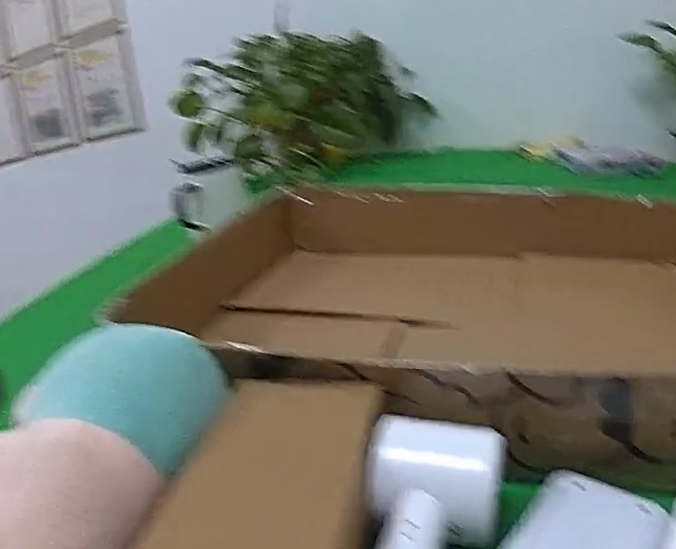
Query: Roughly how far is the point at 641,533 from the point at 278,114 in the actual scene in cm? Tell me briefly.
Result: About 102.5 centimetres, straight-line.
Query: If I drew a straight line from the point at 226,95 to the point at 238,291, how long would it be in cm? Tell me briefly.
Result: Around 81.5 centimetres.
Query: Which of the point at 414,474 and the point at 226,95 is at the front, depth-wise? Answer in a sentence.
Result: The point at 414,474 is closer to the camera.
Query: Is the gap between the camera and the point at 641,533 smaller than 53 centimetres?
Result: yes
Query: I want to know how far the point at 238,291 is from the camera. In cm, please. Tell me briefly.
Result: Roughly 56.6 centimetres.
